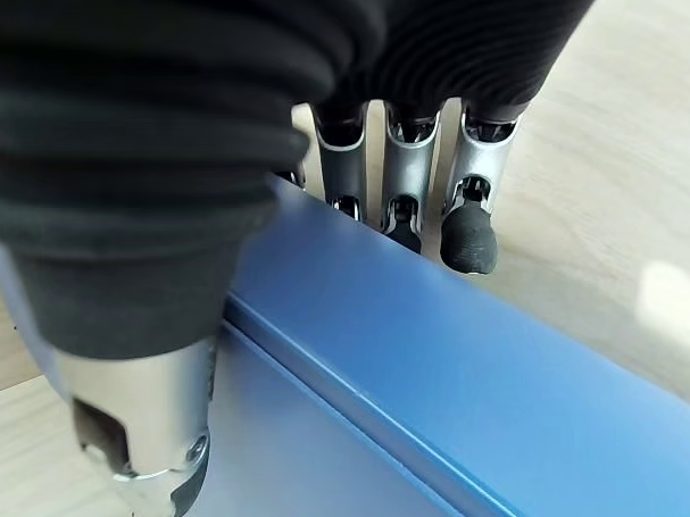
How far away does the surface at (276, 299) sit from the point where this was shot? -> 0.088 m
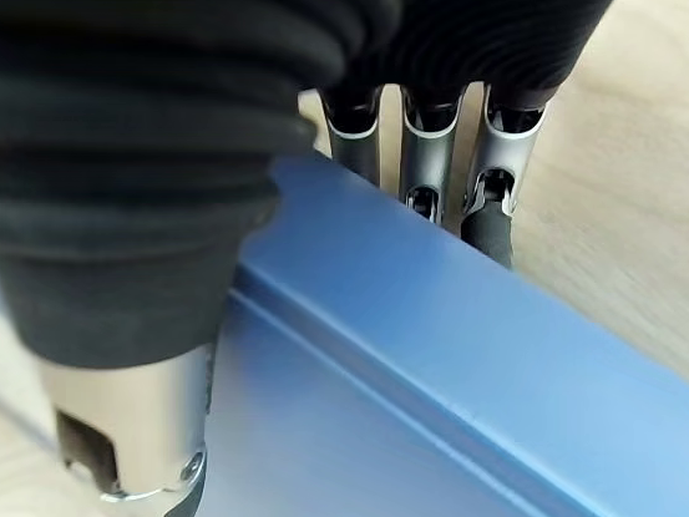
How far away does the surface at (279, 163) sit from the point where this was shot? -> 0.101 m
